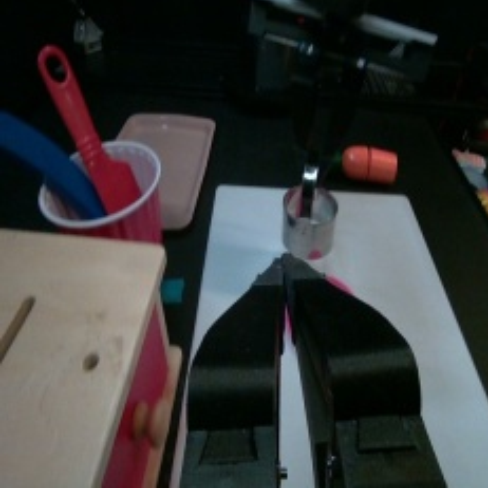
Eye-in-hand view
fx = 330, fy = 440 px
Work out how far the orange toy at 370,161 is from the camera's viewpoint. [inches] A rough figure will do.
The depth is 18in.

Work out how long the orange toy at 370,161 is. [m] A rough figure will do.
That's around 0.07m.

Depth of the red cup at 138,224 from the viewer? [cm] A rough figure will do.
Depth: 27cm.

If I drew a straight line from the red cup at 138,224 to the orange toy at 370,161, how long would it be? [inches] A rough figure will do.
About 12in, straight-line.

